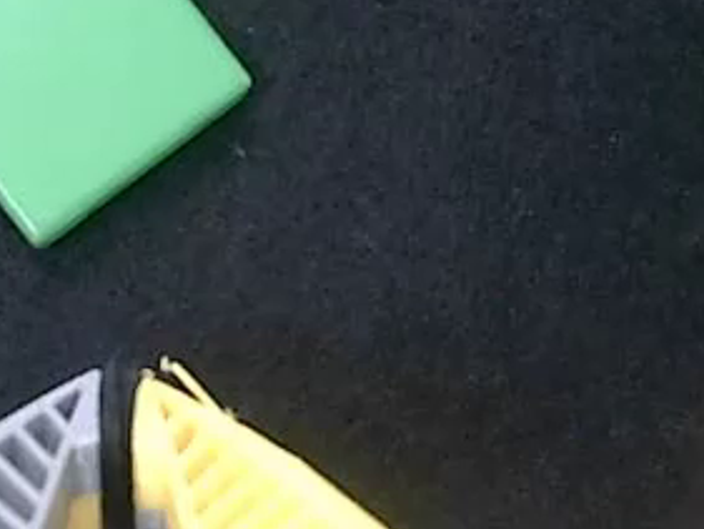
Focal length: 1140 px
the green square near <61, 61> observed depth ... 13.9 centimetres
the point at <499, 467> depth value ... 15.6 centimetres
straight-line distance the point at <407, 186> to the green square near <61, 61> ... 4.9 centimetres
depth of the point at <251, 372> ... 14.9 centimetres
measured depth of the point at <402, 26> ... 15.8 centimetres
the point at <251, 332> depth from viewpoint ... 15.0 centimetres
